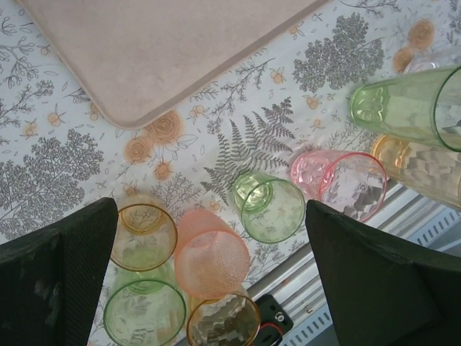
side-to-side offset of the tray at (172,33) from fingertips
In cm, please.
4.4 centimetres to the left.
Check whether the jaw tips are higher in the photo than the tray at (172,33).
No.
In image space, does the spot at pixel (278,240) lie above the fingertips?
No.
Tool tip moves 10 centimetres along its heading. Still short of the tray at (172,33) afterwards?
Yes.
